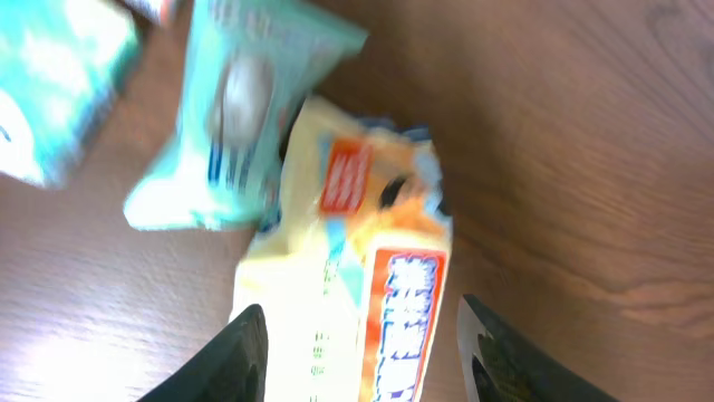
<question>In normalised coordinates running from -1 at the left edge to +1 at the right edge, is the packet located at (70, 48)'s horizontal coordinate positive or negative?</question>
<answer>negative</answer>
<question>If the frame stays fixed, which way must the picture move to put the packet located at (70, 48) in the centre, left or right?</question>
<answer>right</answer>
